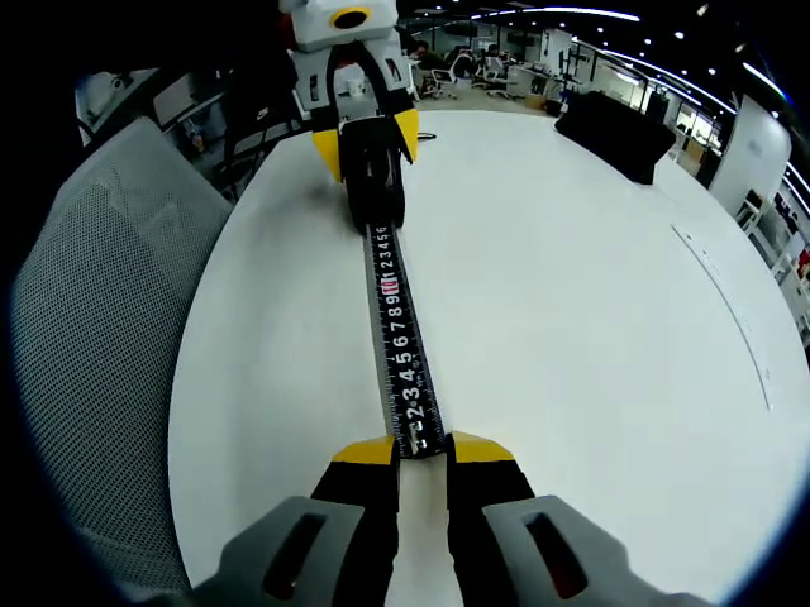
The real width of the tape measure is roughly 0.024 m.
